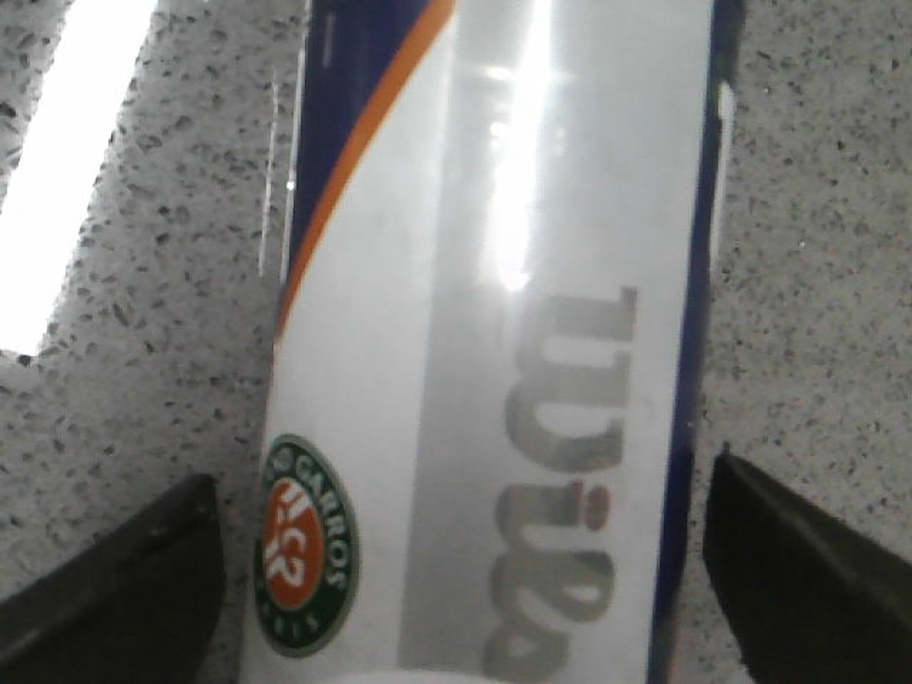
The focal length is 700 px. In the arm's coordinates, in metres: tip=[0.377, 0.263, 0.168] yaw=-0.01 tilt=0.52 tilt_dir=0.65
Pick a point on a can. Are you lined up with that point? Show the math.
Can: pixel (473, 488)
Where the gripper would land: (469, 518)
Error right in the picture ≈ -0.014 m
Error up in the picture ≈ 0.015 m
Picture right, in the arm's axes = (cos(yaw), sin(yaw)) = (cos(-0.01), sin(-0.01)) = (1.000, -0.010)
Picture up, in the arm's axes = (-sin(yaw), cos(yaw)) = (0.010, 1.000)
Move = error right × picture right + error up × picture up = -0.014 × (1.000, -0.010) + 0.015 × (0.010, 1.000) = (-0.014, 0.015) m
Target = tip + move = (0.377, 0.263) + (-0.014, 0.015) = (0.363, 0.278) m
Distance to move = √((-0.014)² + 0.015²) = 0.021 m
Lined up (within 0.02 m)? 0.021 ≥ 0.02, so no
